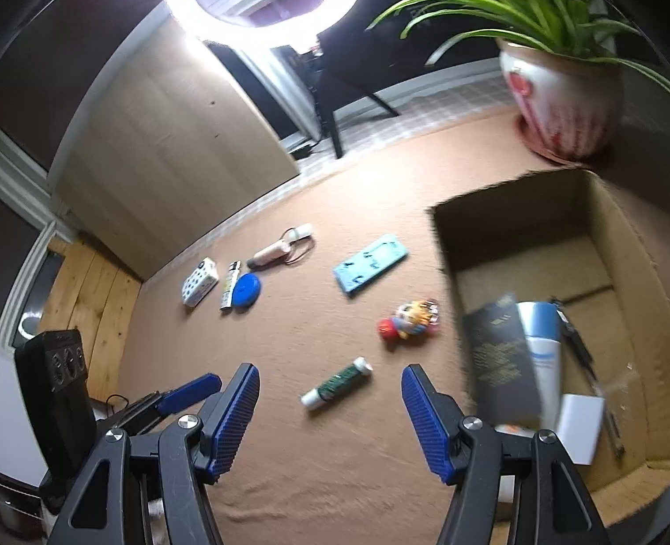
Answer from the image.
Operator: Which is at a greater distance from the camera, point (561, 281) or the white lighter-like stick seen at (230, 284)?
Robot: the white lighter-like stick seen at (230, 284)
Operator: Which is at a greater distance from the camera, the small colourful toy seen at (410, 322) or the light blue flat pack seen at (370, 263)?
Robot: the light blue flat pack
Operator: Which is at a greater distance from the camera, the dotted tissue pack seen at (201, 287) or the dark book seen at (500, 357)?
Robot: the dotted tissue pack
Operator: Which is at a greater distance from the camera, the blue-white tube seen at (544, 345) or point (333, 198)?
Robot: point (333, 198)
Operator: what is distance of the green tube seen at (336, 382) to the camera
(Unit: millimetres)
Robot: 227 mm
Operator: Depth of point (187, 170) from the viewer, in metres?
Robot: 0.455 m
